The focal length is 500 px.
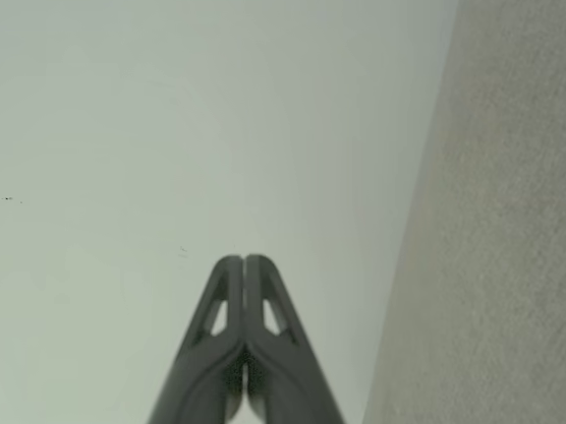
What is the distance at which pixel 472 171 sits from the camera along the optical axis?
0.30 m

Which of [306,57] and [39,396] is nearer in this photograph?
[306,57]

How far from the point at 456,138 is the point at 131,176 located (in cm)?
44.5

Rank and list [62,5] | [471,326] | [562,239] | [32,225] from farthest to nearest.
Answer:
[32,225]
[62,5]
[471,326]
[562,239]

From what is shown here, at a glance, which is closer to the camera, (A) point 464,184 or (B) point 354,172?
(A) point 464,184

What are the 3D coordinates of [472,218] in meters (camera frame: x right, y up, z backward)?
(0.110, -0.004, -0.298)

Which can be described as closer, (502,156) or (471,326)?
(502,156)

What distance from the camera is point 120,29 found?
55.9 cm

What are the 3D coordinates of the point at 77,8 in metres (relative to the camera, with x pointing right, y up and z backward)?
(-0.229, 0.228, -0.546)

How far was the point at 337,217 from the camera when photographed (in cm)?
70.3

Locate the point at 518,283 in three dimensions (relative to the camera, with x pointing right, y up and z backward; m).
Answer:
(0.112, -0.034, -0.242)

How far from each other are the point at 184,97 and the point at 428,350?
1.335 ft

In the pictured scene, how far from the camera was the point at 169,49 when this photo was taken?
0.57 m

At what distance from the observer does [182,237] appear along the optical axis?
681 millimetres

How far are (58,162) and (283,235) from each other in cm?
32.0

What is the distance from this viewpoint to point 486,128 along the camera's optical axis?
28.4 centimetres

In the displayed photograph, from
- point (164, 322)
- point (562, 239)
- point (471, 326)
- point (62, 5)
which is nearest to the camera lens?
point (562, 239)

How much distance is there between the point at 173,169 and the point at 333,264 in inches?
10.51

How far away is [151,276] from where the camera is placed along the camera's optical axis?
682mm

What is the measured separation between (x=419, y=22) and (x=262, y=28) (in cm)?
17.6

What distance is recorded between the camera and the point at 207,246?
2.273 feet

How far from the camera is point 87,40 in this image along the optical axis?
562 mm

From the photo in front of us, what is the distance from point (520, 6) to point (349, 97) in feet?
1.21
